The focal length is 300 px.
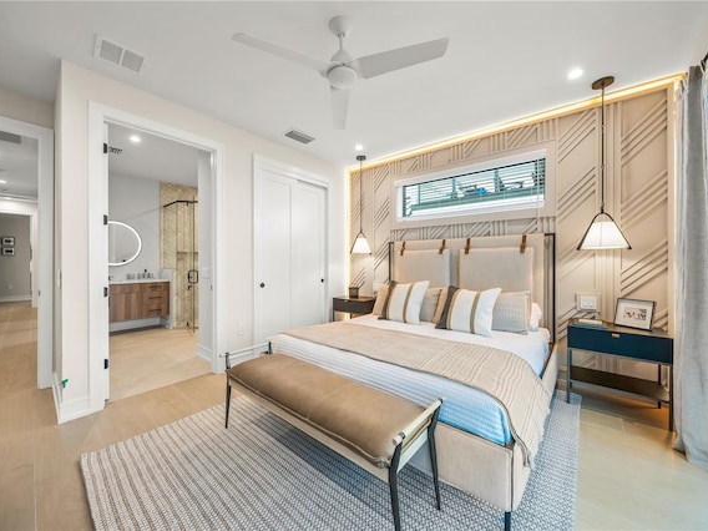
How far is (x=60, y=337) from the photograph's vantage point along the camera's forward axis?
241 cm

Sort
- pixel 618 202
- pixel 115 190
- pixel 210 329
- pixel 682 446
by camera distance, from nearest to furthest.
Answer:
pixel 682 446
pixel 618 202
pixel 210 329
pixel 115 190

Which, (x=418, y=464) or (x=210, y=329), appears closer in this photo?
(x=418, y=464)

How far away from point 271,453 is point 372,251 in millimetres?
3134

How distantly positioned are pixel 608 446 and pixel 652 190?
217 cm

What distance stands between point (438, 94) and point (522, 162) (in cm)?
131

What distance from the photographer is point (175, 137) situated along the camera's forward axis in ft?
9.66

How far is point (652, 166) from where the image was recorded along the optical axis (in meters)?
2.63

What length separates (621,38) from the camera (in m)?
2.06

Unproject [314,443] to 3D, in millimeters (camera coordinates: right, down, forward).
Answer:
(-270, 1214, 2042)

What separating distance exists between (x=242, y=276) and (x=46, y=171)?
203 centimetres

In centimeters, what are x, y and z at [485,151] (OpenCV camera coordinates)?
(154, -134, 352)

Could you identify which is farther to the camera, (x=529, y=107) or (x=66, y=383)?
(x=529, y=107)

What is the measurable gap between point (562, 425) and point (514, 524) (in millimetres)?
1163

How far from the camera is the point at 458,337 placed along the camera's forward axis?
249cm

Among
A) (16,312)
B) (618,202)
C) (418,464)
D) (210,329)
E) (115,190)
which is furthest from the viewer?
(16,312)

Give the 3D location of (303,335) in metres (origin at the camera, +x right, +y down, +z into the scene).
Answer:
(-0.42, 0.59, 2.49)

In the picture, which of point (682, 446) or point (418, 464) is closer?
point (418, 464)

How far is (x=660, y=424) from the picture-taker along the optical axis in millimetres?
2252

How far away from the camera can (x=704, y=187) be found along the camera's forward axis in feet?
5.92

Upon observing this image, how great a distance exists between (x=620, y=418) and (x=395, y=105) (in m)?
3.30

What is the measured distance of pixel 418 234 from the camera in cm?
404

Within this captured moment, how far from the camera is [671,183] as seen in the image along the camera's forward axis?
97.8 inches
